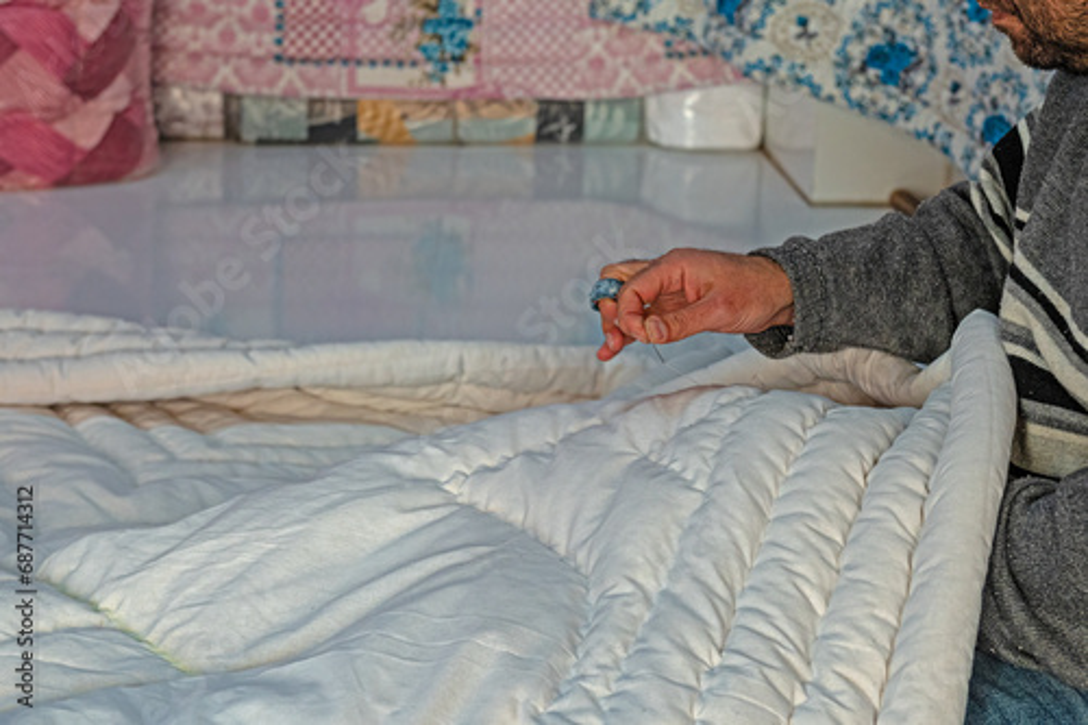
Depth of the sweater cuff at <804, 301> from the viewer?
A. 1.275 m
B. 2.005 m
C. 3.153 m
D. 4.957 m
B
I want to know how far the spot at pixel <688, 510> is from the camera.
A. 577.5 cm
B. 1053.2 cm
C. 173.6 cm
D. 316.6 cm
C
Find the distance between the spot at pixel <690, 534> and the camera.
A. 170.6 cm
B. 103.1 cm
A
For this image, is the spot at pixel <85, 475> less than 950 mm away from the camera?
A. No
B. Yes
A
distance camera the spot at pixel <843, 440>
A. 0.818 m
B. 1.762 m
B
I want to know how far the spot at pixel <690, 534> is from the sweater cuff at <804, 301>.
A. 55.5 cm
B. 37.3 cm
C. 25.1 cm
B
